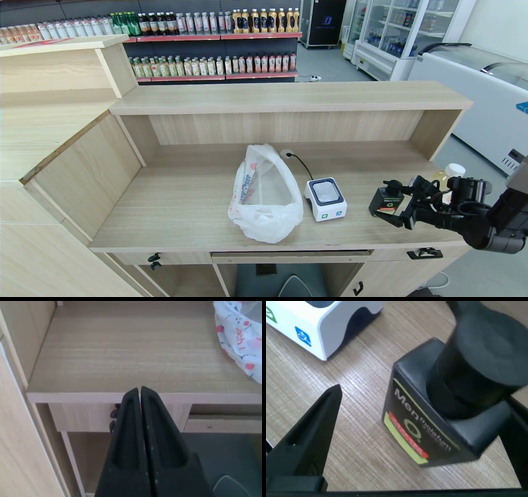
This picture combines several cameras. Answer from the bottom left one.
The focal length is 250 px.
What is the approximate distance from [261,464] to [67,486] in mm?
800

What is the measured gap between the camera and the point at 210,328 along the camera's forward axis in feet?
1.92

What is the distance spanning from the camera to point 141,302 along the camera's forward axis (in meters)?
0.65

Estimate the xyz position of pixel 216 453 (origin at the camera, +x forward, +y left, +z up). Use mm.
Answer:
(1102, -384, -242)

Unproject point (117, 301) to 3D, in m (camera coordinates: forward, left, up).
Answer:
(0.647, 0.030, 0.253)

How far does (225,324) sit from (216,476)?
28.35 inches

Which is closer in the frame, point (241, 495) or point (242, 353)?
point (242, 353)

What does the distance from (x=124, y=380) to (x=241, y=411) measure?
26.7 cm

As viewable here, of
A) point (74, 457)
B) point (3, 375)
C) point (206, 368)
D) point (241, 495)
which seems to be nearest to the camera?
point (3, 375)

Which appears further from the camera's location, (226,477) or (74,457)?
(226,477)

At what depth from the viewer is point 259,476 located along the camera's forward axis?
1.04 metres

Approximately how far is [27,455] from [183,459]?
0.57 metres

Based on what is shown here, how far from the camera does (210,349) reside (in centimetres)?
53.3

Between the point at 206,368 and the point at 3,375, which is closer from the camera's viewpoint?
the point at 3,375

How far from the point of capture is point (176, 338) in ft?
1.82

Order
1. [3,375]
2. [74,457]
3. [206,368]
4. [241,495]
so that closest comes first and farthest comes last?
[3,375], [206,368], [74,457], [241,495]

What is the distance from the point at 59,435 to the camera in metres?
0.62

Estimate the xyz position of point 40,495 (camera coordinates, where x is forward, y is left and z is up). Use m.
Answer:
(0.749, 0.279, -0.305)

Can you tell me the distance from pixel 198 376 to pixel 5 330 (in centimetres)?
34.4

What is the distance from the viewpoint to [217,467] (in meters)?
1.06

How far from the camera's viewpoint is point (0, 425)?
48.8cm

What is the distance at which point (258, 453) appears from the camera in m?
1.08

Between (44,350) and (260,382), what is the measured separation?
42.4cm
